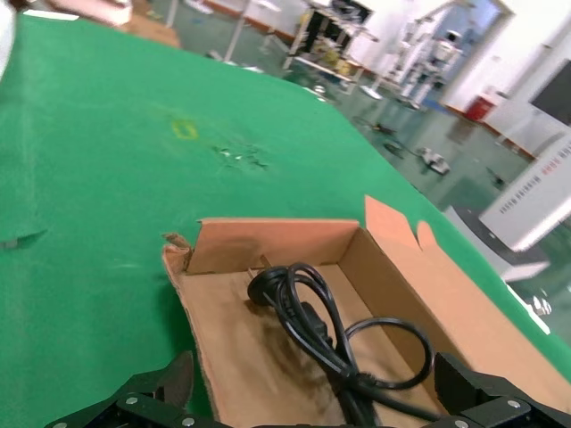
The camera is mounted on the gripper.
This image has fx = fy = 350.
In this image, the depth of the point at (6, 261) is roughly 0.22 metres.
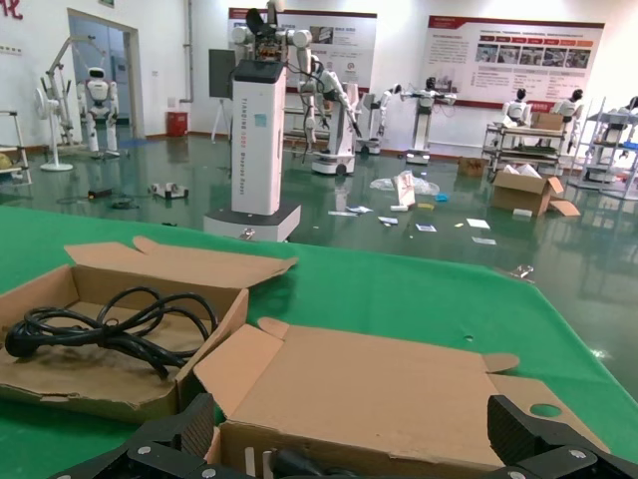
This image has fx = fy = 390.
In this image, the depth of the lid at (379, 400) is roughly 0.35 metres.
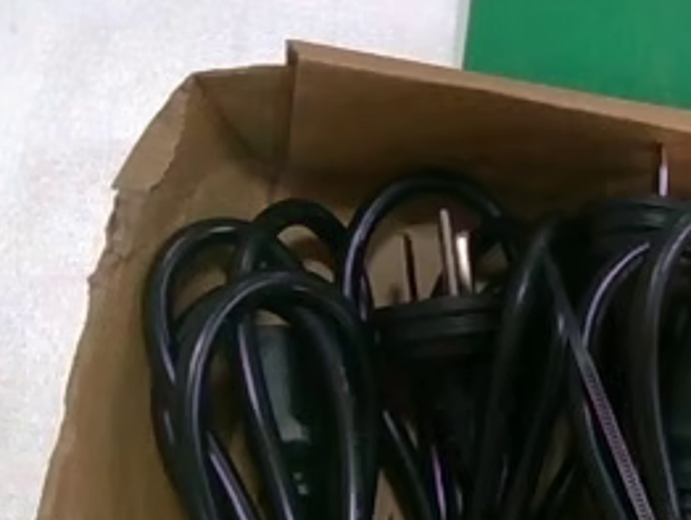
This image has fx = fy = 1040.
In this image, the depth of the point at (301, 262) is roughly 0.26 metres.
